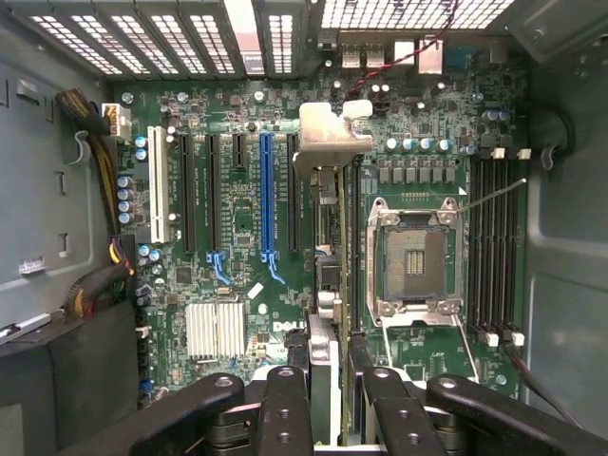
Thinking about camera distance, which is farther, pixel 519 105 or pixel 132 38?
pixel 519 105

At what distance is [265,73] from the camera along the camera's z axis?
273mm

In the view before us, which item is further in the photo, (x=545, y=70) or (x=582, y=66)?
(x=545, y=70)

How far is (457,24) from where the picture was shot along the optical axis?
0.245 metres

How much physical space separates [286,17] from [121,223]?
191 millimetres

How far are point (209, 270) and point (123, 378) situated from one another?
0.094m

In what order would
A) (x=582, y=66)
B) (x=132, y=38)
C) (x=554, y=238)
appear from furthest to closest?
(x=554, y=238)
(x=582, y=66)
(x=132, y=38)

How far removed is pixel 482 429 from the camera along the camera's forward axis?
91 millimetres

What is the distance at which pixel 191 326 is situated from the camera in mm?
288

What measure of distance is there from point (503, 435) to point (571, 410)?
0.230m

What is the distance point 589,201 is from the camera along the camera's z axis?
0.240m

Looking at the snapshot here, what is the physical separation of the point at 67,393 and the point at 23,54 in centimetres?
18.0

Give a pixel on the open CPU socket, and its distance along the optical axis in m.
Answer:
(415, 251), 0.295 m

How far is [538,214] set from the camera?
28.9 centimetres

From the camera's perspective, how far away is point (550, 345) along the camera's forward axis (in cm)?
27.4

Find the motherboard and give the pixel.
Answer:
(238, 275)

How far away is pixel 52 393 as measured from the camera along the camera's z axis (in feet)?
0.592

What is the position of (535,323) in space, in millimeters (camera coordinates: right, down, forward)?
(182, 71, 291)

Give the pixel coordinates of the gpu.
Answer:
[328,142]

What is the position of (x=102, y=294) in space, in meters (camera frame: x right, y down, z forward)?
(-0.129, 0.040, 0.239)
